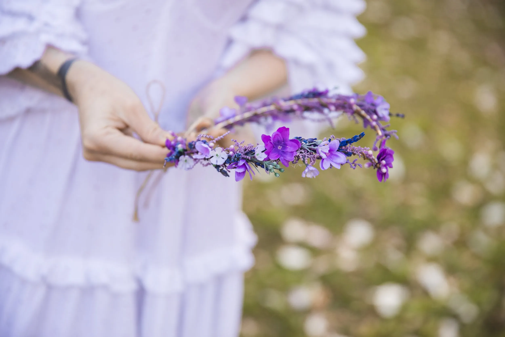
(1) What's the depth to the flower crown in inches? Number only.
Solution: 19
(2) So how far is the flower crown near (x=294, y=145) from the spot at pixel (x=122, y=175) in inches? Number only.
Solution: 10
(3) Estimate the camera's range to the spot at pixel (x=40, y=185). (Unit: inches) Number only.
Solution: 26
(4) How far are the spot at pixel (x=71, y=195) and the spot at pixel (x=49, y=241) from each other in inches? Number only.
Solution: 2
